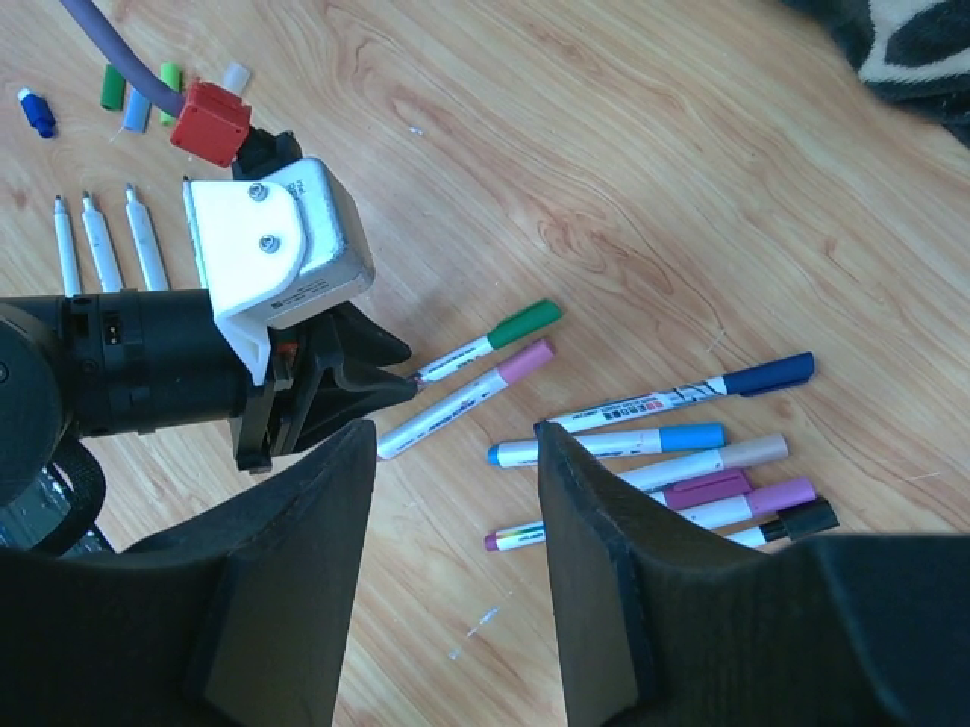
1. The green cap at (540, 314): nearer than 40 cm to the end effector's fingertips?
Yes
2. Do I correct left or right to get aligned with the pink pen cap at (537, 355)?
Right
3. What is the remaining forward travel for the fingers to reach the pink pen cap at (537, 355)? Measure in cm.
Approximately 12.8 cm
